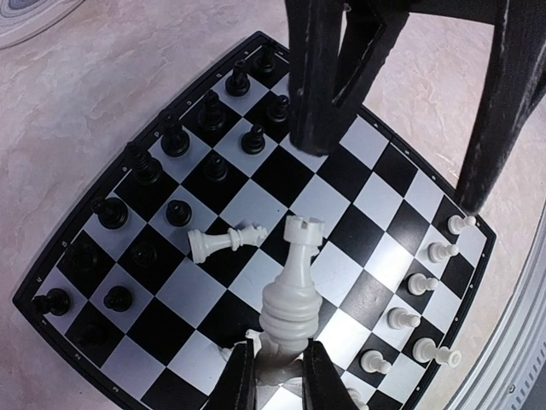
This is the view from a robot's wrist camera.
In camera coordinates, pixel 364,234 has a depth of 20 cm.
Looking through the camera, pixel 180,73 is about 22 cm away.
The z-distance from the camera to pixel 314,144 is 8 cm.
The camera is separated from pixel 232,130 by 20 cm.
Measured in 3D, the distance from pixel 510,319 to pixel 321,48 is 33 cm.
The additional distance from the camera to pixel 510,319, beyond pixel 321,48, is 16 cm.
